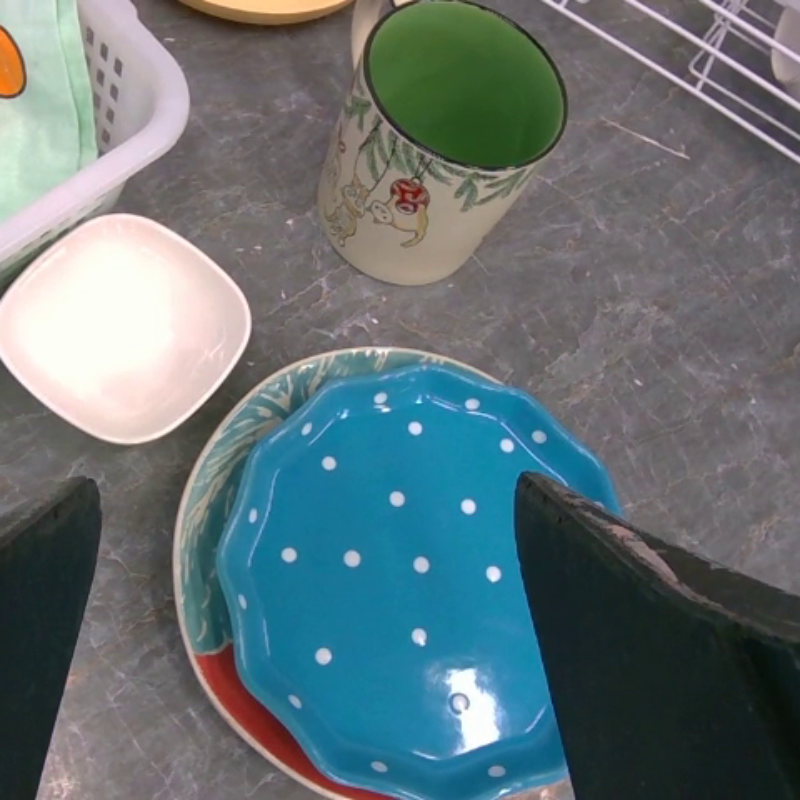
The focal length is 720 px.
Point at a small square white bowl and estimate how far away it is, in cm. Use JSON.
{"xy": [122, 317], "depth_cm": 35.7}
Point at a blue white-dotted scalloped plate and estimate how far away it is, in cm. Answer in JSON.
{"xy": [367, 554], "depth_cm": 33.6}
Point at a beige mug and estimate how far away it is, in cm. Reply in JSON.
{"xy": [450, 124], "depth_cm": 40.1}
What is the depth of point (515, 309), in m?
0.43
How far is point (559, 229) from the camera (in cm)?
45.7
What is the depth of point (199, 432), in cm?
36.6
